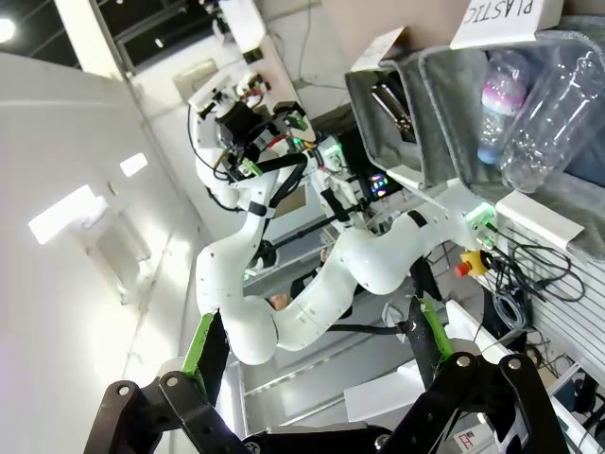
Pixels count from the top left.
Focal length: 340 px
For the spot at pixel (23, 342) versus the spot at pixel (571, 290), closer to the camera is the spot at pixel (571, 290).
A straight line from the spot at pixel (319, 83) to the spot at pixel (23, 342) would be 2.18m long.
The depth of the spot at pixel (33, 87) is 2.25m.
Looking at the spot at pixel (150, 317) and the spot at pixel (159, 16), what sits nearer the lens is the spot at pixel (150, 317).
